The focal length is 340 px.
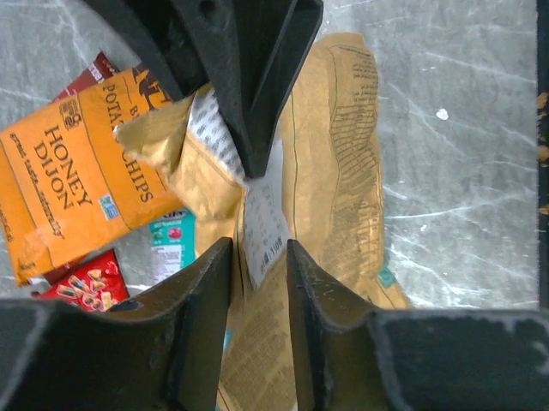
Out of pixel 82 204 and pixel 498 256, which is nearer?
pixel 498 256

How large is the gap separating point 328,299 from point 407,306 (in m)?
0.253

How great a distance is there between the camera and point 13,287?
1.407 ft

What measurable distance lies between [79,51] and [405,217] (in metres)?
0.420

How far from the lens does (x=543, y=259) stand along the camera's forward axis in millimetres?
278

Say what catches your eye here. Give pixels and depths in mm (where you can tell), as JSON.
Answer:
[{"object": "table", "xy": [463, 128], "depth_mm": 294}, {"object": "orange chips bag", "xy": [69, 193], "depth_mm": 355}, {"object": "brown-gold packet", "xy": [334, 163]}]

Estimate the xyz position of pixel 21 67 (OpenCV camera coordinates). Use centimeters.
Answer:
(-32.4, -18.1, 42.8)

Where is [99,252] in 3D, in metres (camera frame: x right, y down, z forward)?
(-0.202, 0.052, 0.387)

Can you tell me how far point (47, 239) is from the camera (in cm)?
35.9

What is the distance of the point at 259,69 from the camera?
13.2cm

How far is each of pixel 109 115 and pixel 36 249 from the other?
0.540 feet

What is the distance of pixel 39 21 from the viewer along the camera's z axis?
42.1 cm

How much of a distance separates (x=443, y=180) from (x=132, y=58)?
1.169 feet

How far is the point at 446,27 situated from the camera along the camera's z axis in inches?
11.72

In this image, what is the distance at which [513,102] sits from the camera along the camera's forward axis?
11.17 inches

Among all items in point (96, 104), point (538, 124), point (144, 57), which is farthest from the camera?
point (96, 104)

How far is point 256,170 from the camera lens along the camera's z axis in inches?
5.97

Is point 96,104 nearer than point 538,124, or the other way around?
point 538,124
